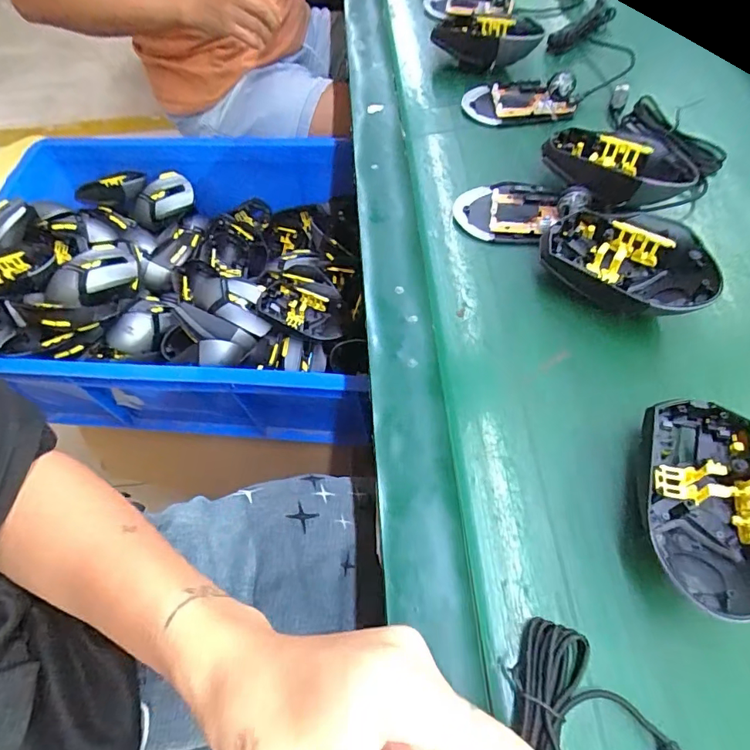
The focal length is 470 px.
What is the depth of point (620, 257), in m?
0.33
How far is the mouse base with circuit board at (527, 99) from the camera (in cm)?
47.7
